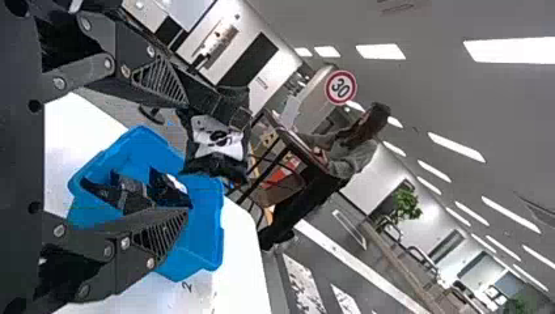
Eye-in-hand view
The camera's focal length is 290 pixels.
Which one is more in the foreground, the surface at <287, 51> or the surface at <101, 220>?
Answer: surface at <101, 220>
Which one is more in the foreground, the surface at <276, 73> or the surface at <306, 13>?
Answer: surface at <306, 13>
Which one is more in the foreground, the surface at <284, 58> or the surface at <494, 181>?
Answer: surface at <494, 181>
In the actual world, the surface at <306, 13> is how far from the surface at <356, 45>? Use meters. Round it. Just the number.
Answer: 1.2
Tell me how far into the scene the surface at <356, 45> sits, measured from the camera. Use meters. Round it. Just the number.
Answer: 4.6
